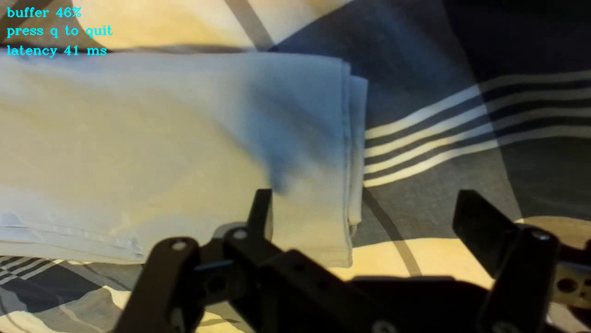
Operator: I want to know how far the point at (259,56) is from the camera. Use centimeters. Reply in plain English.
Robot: Depth: 15.6cm.
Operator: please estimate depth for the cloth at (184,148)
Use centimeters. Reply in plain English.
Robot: Close to 19.1cm.
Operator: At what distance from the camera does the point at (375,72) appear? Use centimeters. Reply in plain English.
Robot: 15.7cm.
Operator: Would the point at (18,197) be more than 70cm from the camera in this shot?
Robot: no
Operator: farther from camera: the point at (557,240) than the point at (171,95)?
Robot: no
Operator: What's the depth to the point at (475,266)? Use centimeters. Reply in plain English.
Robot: About 22.6cm from the camera.
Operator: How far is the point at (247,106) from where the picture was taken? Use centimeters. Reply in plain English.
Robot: Its depth is about 16.4cm.
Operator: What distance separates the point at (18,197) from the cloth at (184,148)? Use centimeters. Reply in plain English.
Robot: 19.9cm or so.
